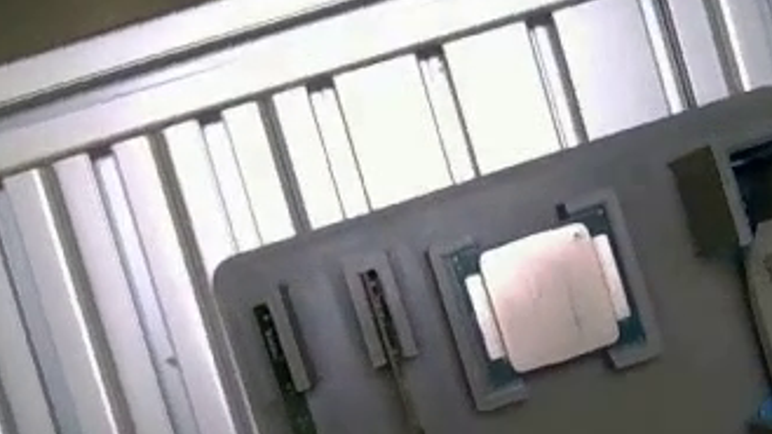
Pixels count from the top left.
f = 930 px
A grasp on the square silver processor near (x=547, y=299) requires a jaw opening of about 0.05 m.
